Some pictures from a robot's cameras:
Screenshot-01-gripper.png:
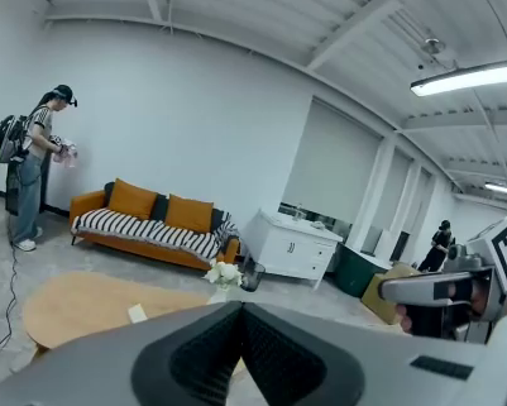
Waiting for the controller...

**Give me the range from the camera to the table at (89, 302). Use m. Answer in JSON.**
{"answer_m": 0.59}

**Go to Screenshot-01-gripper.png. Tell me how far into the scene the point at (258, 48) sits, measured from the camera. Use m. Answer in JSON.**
{"answer_m": 1.95}

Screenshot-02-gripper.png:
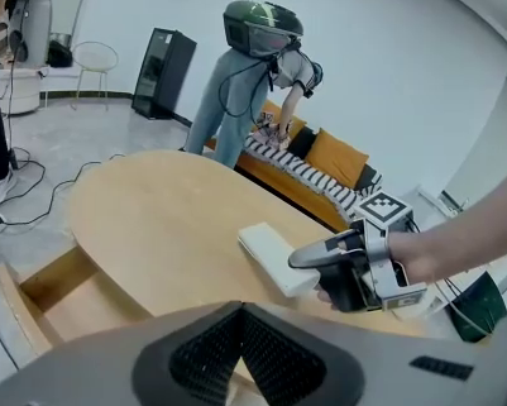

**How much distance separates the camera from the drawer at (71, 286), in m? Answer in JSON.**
{"answer_m": 0.23}

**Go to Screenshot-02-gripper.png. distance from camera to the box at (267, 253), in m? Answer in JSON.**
{"answer_m": 0.31}

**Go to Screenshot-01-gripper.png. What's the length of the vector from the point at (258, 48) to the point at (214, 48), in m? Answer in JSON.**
{"answer_m": 0.54}

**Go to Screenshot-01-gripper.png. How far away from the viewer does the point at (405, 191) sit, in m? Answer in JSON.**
{"answer_m": 3.41}

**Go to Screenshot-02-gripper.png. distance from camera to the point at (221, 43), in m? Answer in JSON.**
{"answer_m": 1.79}

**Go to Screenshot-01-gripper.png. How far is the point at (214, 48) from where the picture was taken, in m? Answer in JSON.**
{"answer_m": 1.99}

